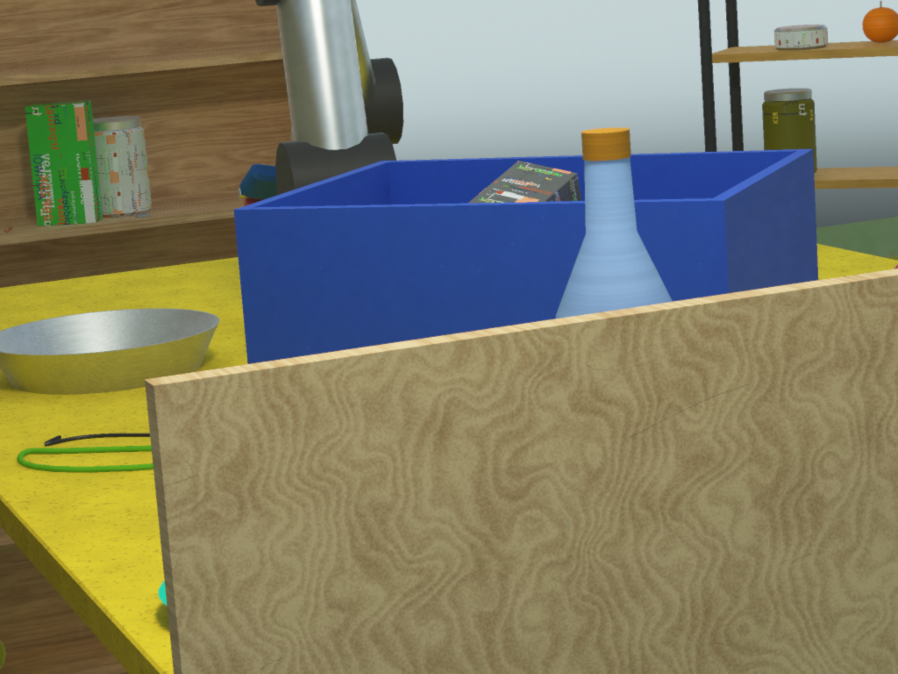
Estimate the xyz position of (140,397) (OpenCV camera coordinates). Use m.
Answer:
(-0.298, 0.058, 2.167)

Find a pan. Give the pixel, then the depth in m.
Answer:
(100, 338), 2.388 m

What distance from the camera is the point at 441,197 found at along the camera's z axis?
6.642 ft

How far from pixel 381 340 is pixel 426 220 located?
104 mm

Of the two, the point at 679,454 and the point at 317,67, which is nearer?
the point at 679,454

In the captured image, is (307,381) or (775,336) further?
(775,336)

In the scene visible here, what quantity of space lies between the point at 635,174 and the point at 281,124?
1642 millimetres

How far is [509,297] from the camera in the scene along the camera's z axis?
5.601 ft

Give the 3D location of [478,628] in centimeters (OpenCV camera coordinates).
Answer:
(1.8, 17.4, 133.7)

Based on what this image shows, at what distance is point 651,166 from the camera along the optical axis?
1.947 m

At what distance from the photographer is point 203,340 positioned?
2247 millimetres

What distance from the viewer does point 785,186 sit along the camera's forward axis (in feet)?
5.934

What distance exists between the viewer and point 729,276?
164.4cm

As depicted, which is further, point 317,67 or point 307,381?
point 317,67

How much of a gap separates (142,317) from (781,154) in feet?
2.609

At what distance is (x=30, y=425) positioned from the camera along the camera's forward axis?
207.8 centimetres

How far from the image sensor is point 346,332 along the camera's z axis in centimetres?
176.4

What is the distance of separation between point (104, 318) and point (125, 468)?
55.0cm
